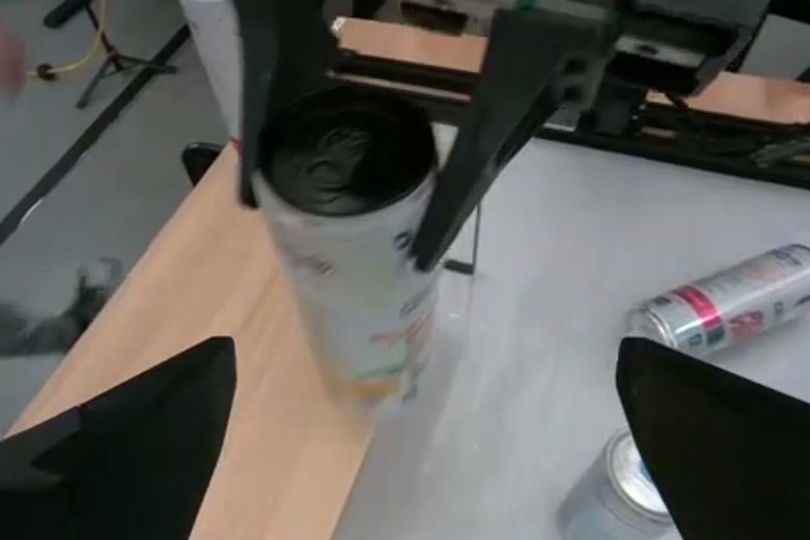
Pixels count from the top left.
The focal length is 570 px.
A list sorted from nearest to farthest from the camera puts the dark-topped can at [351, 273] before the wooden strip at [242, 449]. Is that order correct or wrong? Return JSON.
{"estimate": "correct"}
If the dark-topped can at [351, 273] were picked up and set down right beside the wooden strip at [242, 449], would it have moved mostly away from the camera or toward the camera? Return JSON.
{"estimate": "away from the camera"}
